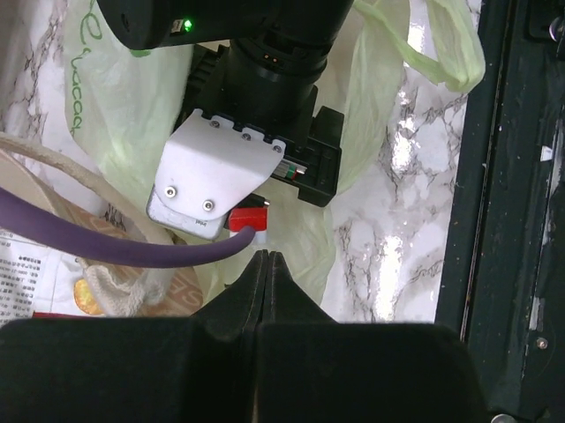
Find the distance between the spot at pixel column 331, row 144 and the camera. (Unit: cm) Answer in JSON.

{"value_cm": 24.9}

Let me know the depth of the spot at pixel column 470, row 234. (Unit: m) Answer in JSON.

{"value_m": 0.379}

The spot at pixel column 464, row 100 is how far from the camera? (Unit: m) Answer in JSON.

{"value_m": 0.372}

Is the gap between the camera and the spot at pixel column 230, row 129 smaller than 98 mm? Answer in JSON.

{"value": false}

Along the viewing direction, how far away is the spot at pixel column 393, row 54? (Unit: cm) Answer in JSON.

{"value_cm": 26.8}

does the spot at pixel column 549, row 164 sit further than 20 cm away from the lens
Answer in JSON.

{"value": true}

